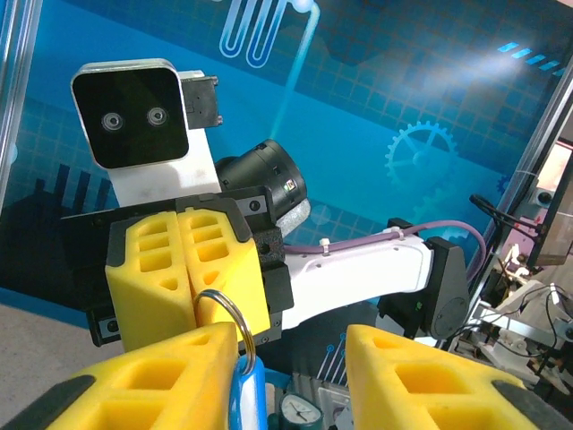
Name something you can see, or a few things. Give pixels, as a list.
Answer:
- keyring [240,318]

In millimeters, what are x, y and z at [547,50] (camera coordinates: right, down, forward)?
(519, -325, 686)

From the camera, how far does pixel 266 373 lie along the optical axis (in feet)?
2.628

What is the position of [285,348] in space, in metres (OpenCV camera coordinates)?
(-0.003, 0.310, 0.802)

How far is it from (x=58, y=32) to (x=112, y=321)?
2.313ft

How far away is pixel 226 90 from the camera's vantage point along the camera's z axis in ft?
2.229

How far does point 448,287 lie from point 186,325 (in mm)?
341

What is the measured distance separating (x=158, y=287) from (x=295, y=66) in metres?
0.651

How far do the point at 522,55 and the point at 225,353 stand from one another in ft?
2.791

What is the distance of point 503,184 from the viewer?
74.6cm

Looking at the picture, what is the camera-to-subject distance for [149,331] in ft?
0.341

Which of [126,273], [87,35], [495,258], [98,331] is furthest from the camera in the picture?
[495,258]

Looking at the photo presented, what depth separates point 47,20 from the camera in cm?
64.0

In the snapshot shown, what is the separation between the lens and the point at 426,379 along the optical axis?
0.235 ft

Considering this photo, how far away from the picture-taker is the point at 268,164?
26.0 centimetres

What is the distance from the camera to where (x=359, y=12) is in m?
0.656

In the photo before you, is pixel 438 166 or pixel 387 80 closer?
pixel 387 80

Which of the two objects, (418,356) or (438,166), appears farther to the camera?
(438,166)
